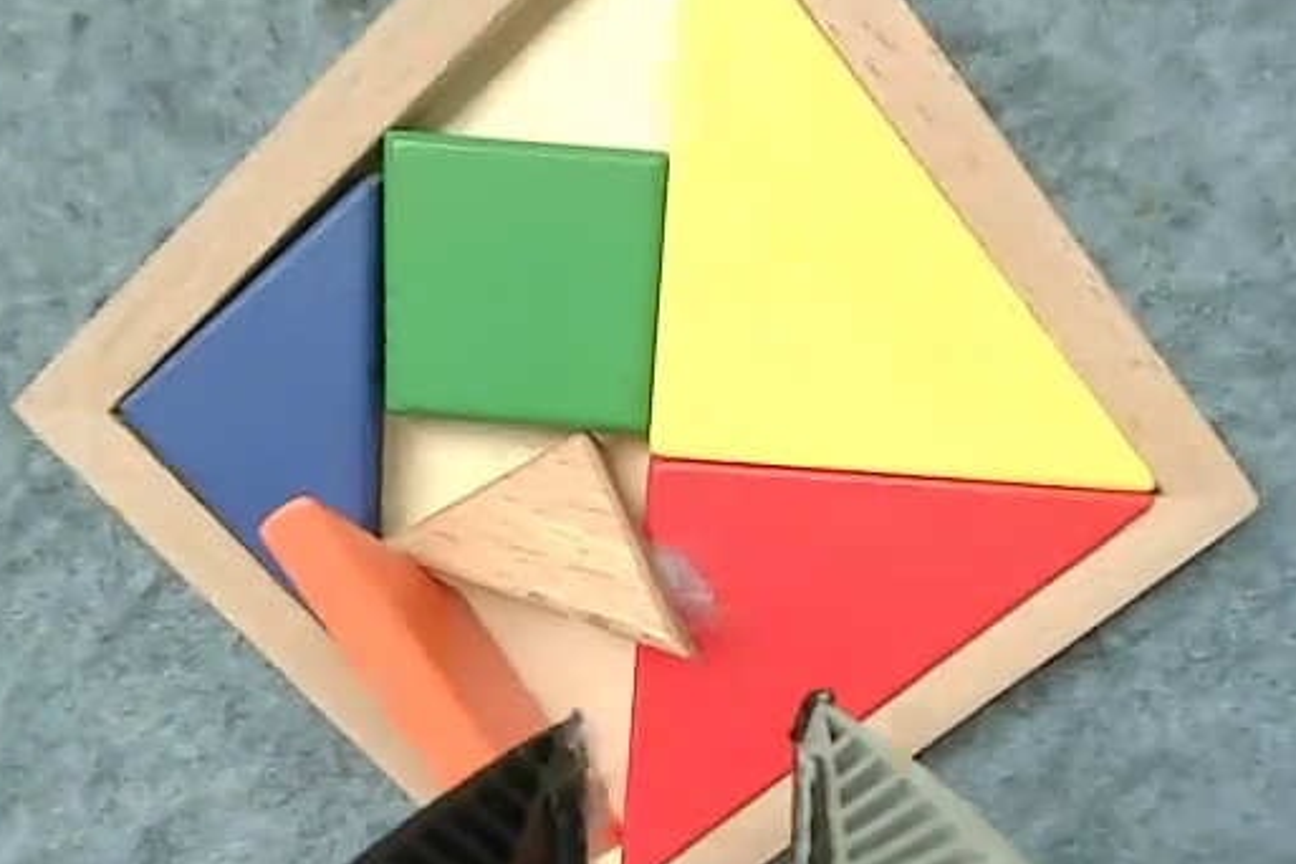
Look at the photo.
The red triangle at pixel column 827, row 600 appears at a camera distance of 6 in.
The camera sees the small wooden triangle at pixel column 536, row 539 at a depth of 6 in.
